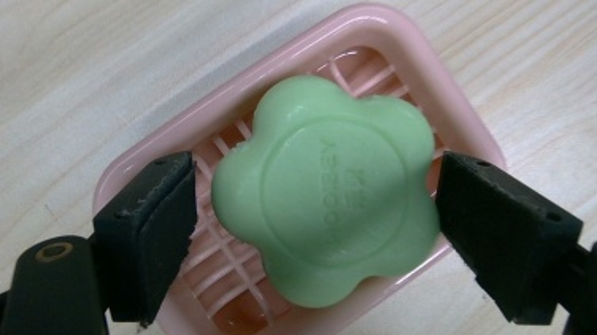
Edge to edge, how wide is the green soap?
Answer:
Something like 5.2 centimetres.
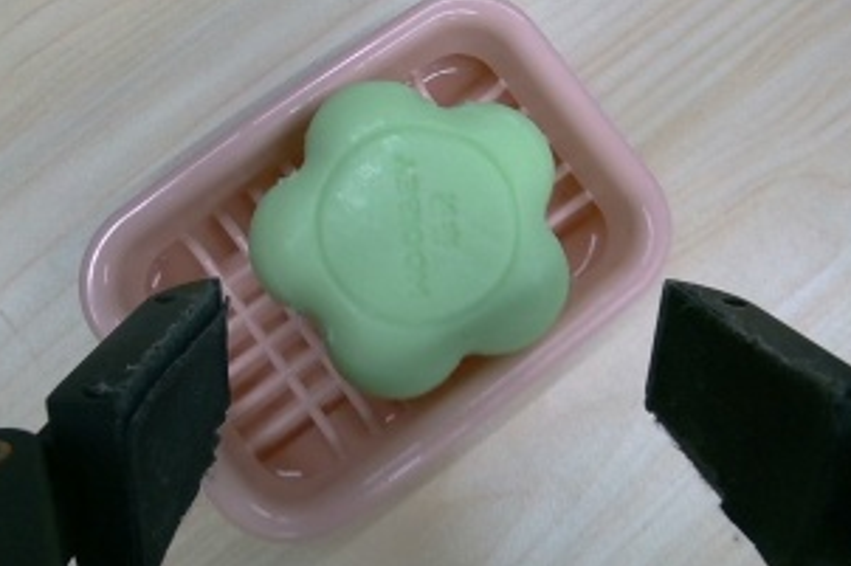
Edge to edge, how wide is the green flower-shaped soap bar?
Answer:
Something like 5.8 centimetres.
